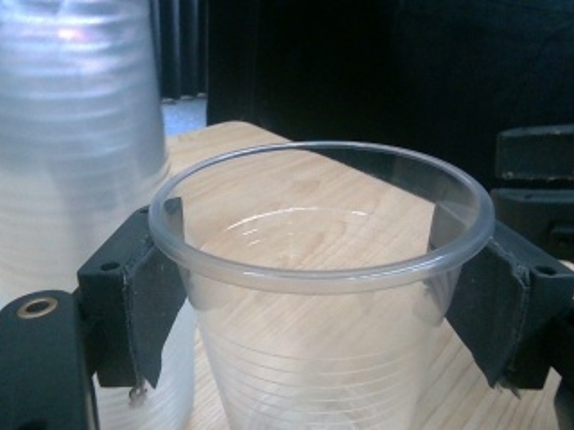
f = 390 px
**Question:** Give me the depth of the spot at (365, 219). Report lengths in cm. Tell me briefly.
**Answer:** The distance from the camera to the spot at (365, 219) is 13.6 cm.

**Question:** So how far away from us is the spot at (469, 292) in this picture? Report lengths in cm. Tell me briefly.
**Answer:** In this image, the depth of the spot at (469, 292) is roughly 8.7 cm.

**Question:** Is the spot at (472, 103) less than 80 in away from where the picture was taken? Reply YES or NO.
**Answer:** YES

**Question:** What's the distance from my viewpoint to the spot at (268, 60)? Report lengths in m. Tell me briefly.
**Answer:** The spot at (268, 60) has a depth from the camera of 1.373 m.

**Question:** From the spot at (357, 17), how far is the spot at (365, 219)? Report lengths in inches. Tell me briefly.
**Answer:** The estimated distance from the spot at (365, 219) to the spot at (357, 17) is 49.1 in.

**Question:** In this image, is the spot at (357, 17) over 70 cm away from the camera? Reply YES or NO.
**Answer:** YES

